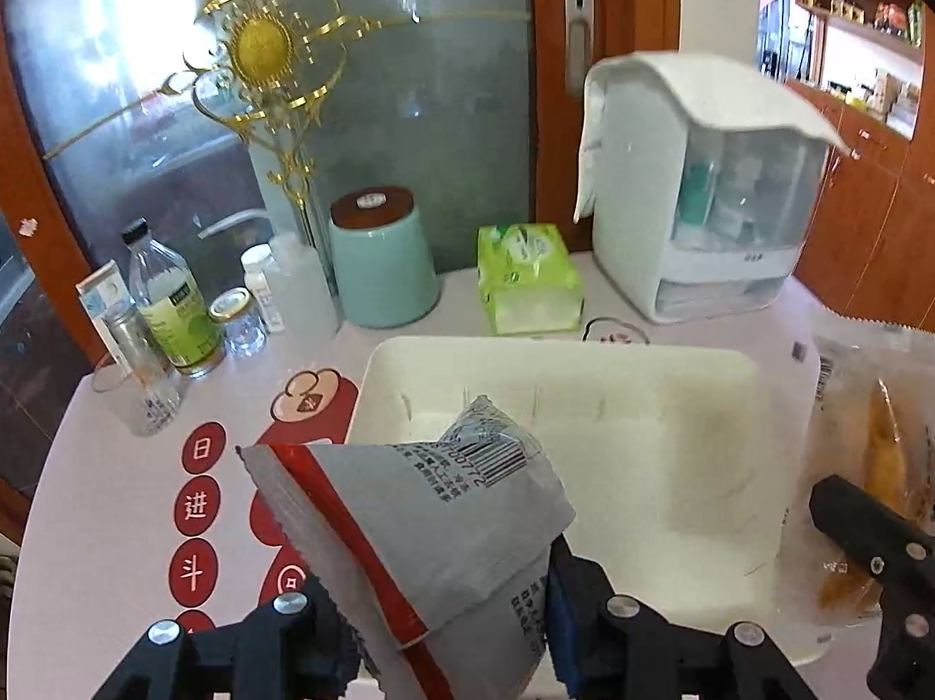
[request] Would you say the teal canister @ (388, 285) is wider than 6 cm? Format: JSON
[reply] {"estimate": true}
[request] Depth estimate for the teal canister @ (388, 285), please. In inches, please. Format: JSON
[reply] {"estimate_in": 17.2}
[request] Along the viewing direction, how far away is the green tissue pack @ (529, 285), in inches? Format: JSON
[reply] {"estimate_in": 16.1}
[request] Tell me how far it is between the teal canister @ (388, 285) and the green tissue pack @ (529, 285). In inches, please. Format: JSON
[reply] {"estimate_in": 5.7}
